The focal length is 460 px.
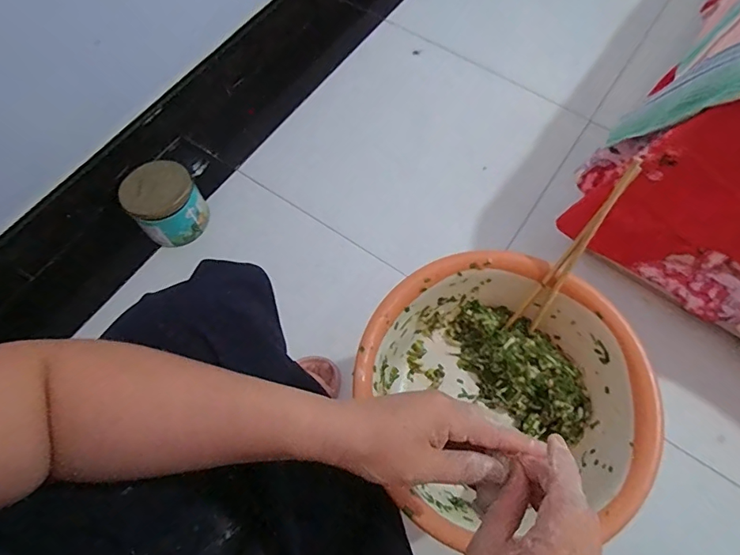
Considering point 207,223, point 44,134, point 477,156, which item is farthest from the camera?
point 477,156

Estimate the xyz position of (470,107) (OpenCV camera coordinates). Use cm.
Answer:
(24.1, -40.8, 110.9)

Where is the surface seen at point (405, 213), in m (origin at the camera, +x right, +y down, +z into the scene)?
(0.079, -0.142, 1.019)

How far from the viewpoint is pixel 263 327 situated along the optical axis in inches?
17.41

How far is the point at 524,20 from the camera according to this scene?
4.089 feet

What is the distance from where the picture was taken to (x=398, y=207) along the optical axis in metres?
1.024

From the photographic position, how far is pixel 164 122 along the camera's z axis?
101.9 cm

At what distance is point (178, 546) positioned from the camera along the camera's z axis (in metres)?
0.377

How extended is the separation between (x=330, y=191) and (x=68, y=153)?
49.4cm

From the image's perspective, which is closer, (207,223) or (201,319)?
(201,319)

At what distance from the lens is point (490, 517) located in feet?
0.938

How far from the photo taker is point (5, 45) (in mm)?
598

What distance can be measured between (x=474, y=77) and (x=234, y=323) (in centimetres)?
97.3

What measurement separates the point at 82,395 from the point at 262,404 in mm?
112

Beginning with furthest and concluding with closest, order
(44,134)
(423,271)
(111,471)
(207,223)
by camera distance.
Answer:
(207,223) → (44,134) → (423,271) → (111,471)

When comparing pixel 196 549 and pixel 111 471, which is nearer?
pixel 111 471

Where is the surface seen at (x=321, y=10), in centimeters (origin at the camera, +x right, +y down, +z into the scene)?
(-12.7, -69.8, 121.1)

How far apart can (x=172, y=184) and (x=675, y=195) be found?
86.3 cm

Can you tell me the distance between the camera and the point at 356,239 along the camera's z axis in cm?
99.9

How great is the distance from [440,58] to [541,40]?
0.293 m

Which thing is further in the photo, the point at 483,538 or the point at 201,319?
the point at 201,319

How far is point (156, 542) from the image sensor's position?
0.370 m

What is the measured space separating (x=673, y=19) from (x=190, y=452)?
5.005 feet
